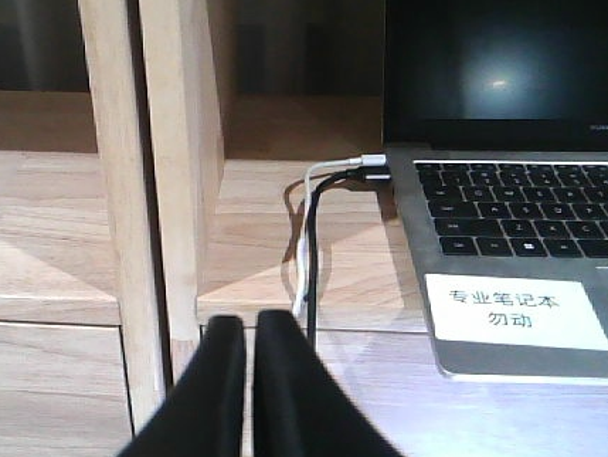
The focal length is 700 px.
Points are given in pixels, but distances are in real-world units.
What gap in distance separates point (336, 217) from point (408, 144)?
3.78 inches

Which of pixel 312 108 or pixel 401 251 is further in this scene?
pixel 312 108

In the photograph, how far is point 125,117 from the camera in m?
0.315

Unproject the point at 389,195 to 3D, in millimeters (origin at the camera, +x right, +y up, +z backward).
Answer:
(57, 22, -476)

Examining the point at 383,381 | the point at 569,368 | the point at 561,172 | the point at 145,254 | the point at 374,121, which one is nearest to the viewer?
the point at 569,368

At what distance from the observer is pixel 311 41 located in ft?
2.208

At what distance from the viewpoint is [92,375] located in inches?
15.88

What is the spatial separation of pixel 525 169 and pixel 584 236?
0.261 ft

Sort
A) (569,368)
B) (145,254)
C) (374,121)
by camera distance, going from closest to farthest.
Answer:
(569,368) → (145,254) → (374,121)

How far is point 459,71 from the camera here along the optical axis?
50.3 cm

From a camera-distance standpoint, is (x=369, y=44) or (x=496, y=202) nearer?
(x=496, y=202)

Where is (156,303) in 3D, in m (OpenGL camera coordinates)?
(-0.080, -0.041, -0.378)

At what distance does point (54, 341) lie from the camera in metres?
0.388

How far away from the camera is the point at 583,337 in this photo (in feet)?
1.141

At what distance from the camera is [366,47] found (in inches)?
26.39

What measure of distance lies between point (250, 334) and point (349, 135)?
0.786ft

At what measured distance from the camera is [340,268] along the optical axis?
0.405 meters

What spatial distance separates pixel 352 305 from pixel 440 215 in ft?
0.300

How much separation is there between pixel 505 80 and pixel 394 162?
0.102 metres

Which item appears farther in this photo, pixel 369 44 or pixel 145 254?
pixel 369 44

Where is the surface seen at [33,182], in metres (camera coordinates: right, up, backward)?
(-0.189, 0.032, -0.478)

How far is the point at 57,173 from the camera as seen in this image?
489mm

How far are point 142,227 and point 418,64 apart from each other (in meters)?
0.252
